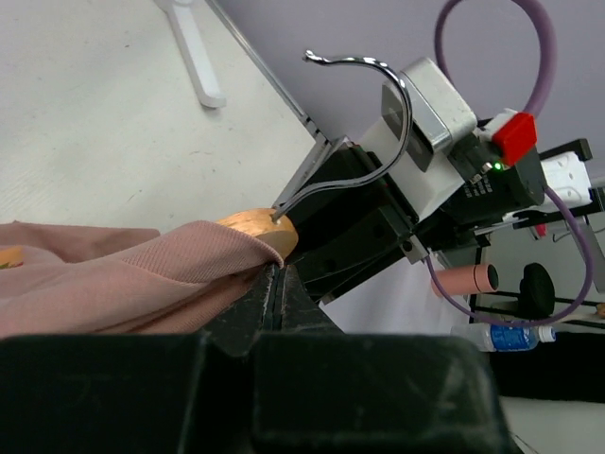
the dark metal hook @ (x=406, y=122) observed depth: 0.17 meters
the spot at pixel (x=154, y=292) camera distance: 0.13 meters
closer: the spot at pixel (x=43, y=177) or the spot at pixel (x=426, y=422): The spot at pixel (x=426, y=422)
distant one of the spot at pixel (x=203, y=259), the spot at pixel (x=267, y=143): The spot at pixel (x=267, y=143)
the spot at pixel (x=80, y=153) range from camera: 0.42 meters
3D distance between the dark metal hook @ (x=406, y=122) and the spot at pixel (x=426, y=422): 0.16 meters
